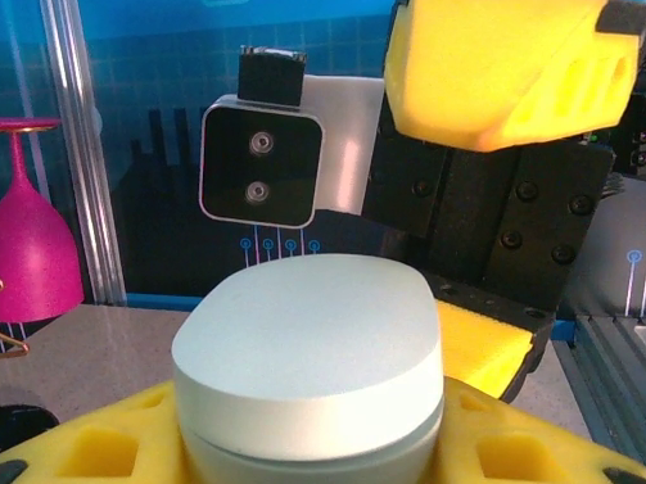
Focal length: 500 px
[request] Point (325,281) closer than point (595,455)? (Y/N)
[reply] N.
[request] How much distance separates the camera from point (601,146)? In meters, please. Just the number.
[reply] 0.139
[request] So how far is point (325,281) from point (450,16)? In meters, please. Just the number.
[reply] 0.050
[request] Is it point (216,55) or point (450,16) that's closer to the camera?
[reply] point (450,16)
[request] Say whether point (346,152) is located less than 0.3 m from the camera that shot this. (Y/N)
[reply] Y.
